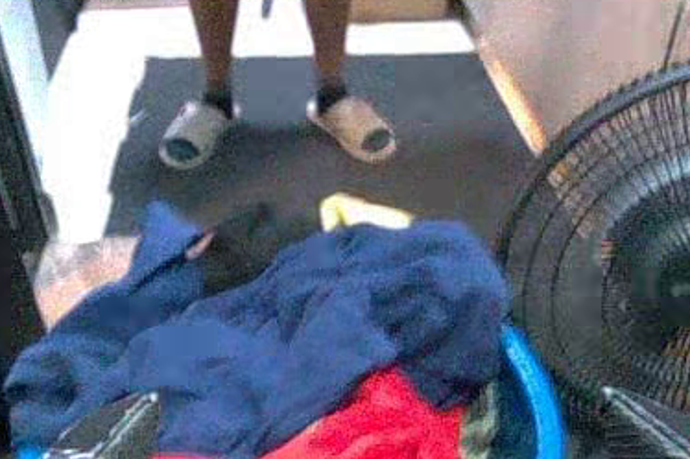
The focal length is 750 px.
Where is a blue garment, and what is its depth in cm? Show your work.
Pixel: (253, 362)
Edge pixels: (55, 329), (499, 353)
Apparent size = sqrt((499 - 55)^2 + (353 - 329)^2) = 445 px
True size ≈ 25.8 cm
Distance = focal length * true size / apparent size = 750 * 25.8 / 445 = 43.5 cm
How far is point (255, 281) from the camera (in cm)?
47.4
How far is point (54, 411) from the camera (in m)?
0.383
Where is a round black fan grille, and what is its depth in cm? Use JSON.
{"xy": [685, 242], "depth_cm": 53.8}
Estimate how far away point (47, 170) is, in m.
1.310
